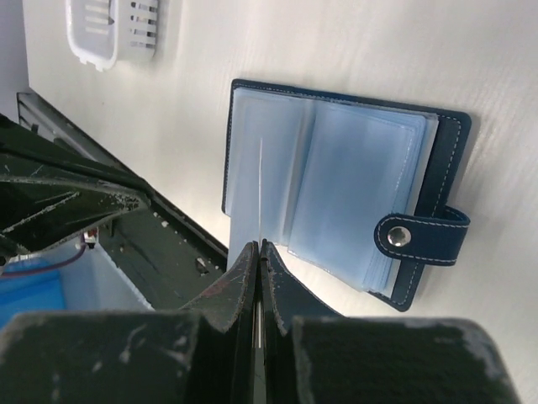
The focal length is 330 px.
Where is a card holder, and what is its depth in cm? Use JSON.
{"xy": [290, 119], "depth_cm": 20.0}
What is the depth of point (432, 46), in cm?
15.0
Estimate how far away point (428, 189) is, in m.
0.15
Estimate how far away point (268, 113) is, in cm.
21.3
